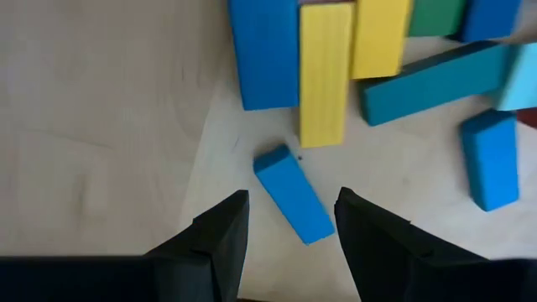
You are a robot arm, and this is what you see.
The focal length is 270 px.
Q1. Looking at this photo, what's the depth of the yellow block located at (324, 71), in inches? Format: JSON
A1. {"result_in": 5}

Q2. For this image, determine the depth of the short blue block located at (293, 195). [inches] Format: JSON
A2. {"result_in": 7}

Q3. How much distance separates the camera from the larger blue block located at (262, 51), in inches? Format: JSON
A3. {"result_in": 5}

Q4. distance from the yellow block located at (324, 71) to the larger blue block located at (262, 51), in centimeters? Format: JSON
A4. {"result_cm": 3}

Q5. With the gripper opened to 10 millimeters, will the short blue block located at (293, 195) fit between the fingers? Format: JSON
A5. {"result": false}

